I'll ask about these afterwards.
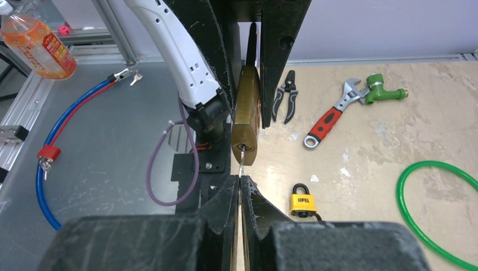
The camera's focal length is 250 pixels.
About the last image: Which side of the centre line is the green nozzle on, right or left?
right
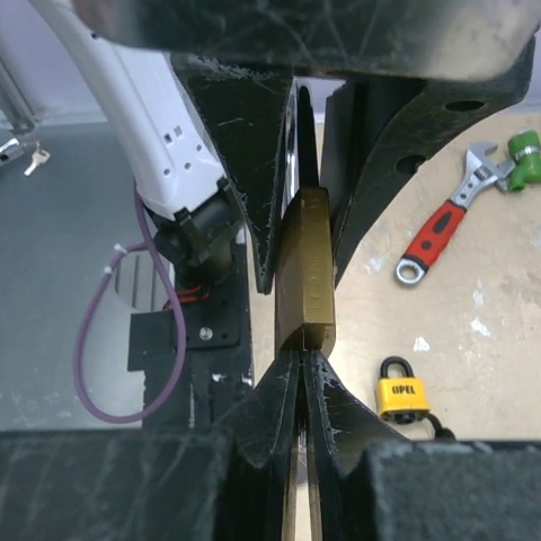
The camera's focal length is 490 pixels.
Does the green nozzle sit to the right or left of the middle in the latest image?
right
